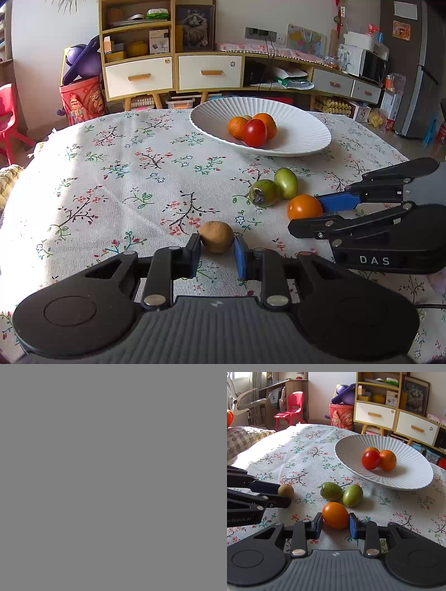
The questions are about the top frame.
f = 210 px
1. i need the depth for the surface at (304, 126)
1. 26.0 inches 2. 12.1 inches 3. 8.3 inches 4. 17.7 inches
2
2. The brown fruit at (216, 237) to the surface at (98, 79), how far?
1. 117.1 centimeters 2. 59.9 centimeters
1
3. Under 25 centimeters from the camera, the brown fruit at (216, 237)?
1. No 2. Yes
2
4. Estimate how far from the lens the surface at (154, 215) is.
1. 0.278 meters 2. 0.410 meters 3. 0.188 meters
3
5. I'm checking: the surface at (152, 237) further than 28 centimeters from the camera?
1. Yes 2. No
2
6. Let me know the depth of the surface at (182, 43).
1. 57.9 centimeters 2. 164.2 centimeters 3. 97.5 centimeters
3
